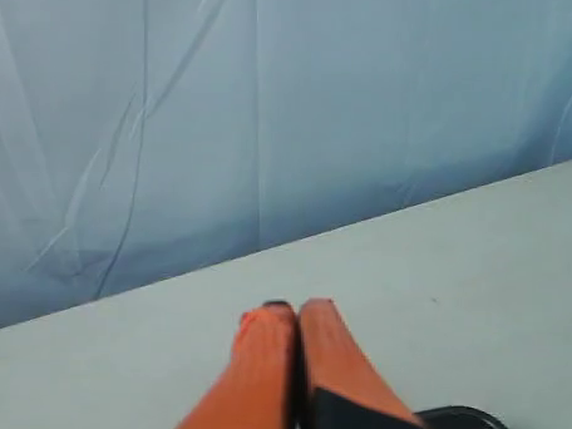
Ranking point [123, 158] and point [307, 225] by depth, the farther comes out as point [307, 225].
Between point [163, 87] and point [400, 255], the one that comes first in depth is point [163, 87].
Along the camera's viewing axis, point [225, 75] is 72.7cm out.
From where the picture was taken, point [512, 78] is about 95.3cm away.
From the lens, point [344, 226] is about 96.4cm away.
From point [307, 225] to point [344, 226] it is 7.0cm.
